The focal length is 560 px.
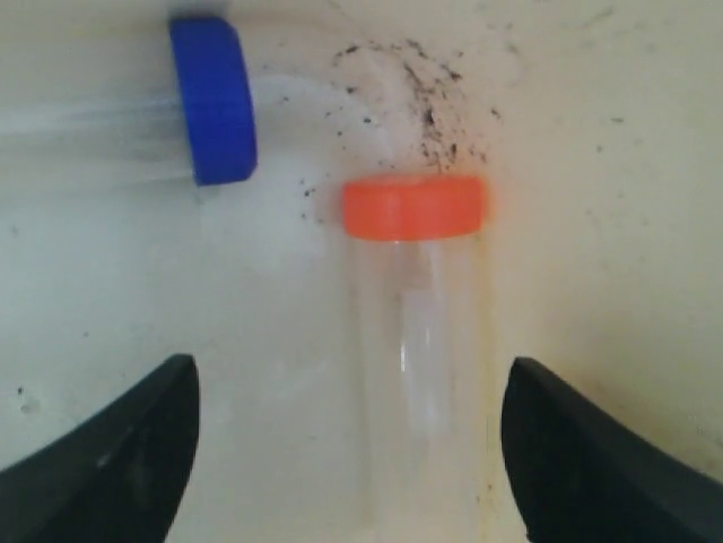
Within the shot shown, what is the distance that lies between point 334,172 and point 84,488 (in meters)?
0.10

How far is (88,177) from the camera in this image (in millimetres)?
130

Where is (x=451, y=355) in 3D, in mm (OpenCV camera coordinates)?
(27, 32, 163)

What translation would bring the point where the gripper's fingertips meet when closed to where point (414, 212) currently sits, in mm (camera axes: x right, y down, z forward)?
(14, -40, 16)

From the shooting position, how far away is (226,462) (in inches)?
5.88

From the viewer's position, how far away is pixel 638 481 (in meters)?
0.07

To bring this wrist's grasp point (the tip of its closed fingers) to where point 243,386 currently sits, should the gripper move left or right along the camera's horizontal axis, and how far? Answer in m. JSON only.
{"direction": "left", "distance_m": 0.031}

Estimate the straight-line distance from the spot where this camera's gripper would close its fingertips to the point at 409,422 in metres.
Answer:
0.05

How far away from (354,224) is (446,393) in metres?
0.06

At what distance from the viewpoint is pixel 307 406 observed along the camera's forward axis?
0.508 ft

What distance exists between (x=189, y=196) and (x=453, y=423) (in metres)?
0.10

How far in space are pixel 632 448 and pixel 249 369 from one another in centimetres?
9.6

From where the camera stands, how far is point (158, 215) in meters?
0.14

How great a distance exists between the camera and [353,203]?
0.14m

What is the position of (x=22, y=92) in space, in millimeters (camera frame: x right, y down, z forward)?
(-74, -34, 122)

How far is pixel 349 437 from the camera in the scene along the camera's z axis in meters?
0.16

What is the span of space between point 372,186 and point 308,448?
0.248ft

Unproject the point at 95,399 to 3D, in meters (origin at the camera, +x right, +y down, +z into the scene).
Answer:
(-0.064, 0.037, 0.137)

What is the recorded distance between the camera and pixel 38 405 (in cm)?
13.3

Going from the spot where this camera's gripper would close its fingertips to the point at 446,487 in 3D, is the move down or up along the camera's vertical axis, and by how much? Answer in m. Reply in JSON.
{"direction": "down", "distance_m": 0.041}

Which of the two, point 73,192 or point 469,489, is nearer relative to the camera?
point 73,192

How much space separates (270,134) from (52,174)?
0.05 metres

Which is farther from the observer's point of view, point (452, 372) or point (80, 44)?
point (452, 372)

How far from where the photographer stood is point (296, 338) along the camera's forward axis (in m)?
0.15
